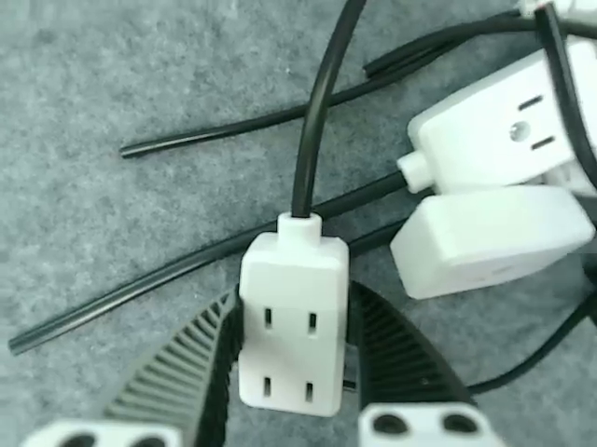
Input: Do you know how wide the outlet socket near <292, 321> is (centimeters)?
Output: 2.7 cm
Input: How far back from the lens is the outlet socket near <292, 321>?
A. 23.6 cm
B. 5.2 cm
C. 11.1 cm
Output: C
